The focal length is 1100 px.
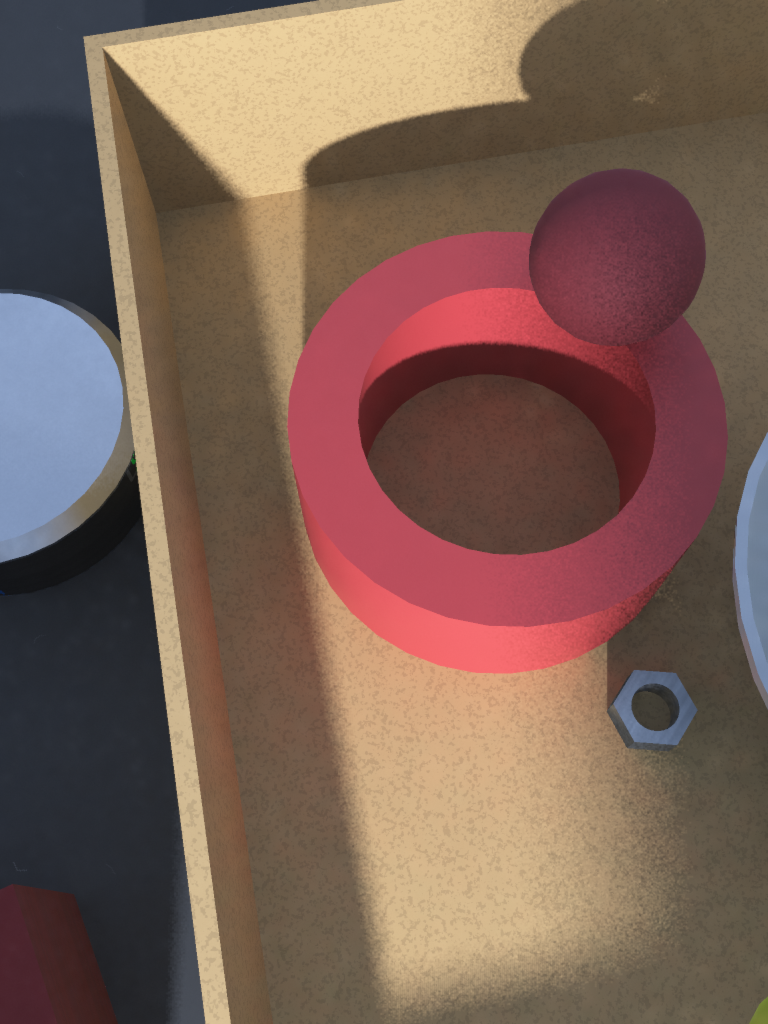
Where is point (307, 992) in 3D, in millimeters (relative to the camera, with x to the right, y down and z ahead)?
(-19, 120, 276)

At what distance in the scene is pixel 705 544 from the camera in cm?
31.9

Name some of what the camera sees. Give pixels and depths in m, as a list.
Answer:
- ball [617, 257]: 0.253 m

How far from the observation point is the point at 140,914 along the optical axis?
28.6 centimetres

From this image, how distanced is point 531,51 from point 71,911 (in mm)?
273

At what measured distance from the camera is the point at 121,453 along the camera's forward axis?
11.72 inches

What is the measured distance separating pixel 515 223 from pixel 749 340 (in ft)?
0.274

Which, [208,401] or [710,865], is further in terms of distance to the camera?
[208,401]

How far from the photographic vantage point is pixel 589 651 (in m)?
0.308

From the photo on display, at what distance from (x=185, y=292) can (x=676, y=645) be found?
18.6cm

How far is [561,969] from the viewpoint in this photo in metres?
0.277

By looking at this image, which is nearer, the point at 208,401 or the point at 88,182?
the point at 208,401

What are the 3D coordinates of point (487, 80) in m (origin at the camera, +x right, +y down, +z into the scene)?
(0.032, -0.132, 0.336)

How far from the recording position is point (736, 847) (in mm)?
288

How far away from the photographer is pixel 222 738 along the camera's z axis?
0.913ft

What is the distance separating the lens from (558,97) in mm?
349

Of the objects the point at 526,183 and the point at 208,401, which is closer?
the point at 208,401

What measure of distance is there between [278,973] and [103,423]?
150 mm
